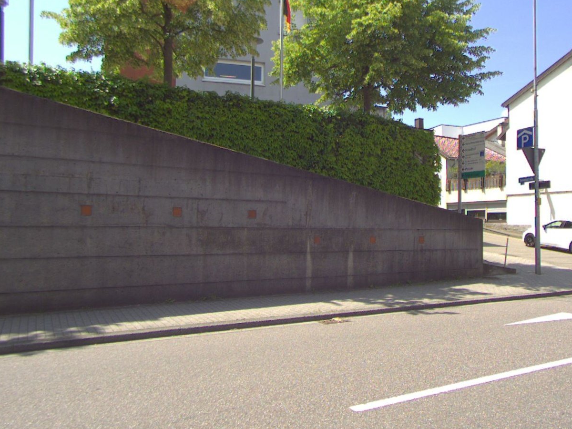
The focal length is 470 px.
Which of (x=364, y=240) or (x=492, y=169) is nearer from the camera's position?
(x=364, y=240)

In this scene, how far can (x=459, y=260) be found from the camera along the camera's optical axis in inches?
475

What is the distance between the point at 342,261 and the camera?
1023 centimetres

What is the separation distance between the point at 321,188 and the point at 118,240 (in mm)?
4195

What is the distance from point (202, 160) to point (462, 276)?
6926 mm

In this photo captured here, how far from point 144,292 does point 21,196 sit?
2413 millimetres

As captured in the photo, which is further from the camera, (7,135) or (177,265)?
(177,265)

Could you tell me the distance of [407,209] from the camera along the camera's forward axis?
11207 mm

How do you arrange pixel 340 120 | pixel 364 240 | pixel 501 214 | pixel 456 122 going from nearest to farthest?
1. pixel 364 240
2. pixel 340 120
3. pixel 501 214
4. pixel 456 122

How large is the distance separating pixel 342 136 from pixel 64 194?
7.54 meters

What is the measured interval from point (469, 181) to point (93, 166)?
2868 cm

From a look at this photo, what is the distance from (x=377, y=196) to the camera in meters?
10.7

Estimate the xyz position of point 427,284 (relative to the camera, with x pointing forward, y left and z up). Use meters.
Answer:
(10.55, -3.20, -1.51)

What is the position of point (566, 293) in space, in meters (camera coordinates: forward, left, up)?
(10.09, -6.10, -1.66)

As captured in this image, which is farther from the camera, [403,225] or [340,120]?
[340,120]

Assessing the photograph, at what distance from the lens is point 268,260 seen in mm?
9384

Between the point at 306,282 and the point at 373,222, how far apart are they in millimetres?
2173

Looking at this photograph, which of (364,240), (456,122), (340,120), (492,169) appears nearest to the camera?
(364,240)

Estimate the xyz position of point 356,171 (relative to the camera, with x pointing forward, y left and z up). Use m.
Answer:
(13.01, -1.97, 1.14)

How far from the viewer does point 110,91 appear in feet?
33.8

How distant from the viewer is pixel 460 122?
209 feet

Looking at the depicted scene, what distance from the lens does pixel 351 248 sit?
1036cm

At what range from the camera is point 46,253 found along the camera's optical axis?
7475mm
